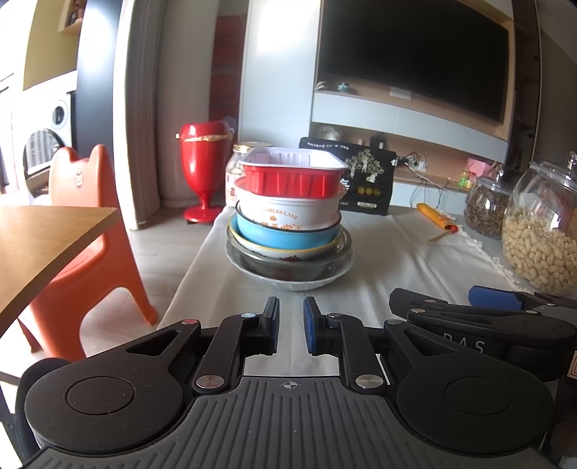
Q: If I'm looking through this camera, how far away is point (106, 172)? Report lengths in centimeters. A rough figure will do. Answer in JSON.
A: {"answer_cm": 54}
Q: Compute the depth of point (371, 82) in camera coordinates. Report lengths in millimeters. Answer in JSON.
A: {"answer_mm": 1577}
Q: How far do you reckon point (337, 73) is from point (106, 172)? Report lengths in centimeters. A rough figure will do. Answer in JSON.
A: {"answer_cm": 156}
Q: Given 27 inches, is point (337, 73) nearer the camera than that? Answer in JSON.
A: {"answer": false}
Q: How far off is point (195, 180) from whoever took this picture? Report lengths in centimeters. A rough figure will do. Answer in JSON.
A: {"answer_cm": 132}
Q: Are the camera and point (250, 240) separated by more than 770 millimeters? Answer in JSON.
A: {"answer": false}
